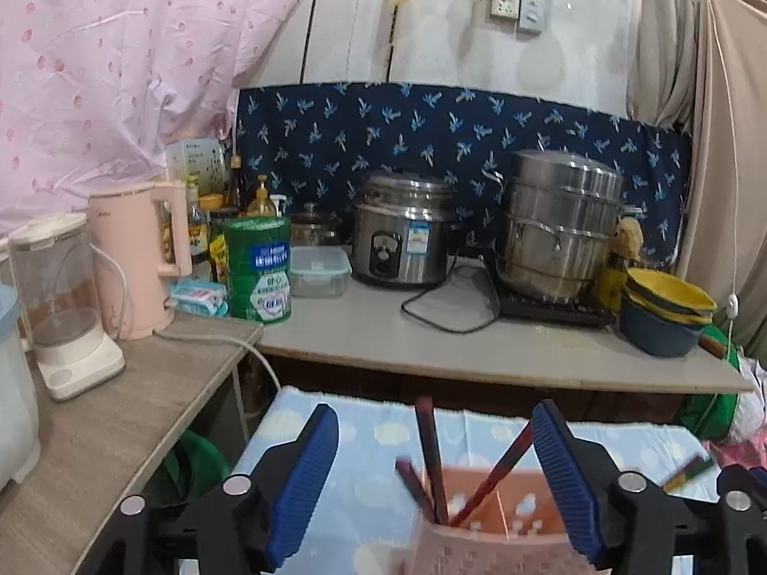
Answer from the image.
Suppose a coordinate system puts the pink kettle at a higher x than the rice cooker. Toward which image side, right or left, does x increase?
left
To put a marker next to the pink kettle on the side nearest the rice cooker, should it go on the right or left of the pink kettle in the photo?
right
Suppose two copies of the green tin at column 258, row 269 slid sideways at the same speed in opposite directions. Which way, right or left, is the one that exits the photo first going?
left
